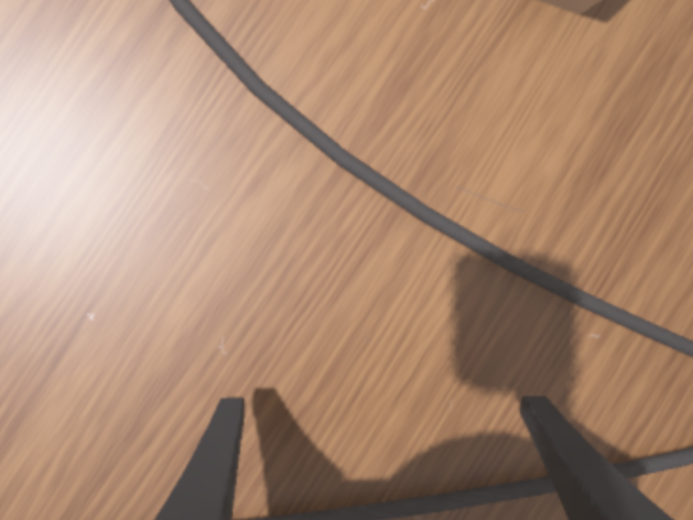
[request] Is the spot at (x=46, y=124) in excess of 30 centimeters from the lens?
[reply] no
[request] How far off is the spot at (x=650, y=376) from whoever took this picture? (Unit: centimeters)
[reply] It's roughly 19.2 centimeters from the lens.
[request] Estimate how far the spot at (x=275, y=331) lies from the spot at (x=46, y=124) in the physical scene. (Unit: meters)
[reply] That's roughly 0.097 meters.
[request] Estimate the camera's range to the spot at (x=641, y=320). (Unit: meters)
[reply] Estimated at 0.185 meters.
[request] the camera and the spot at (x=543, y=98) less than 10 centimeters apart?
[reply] no
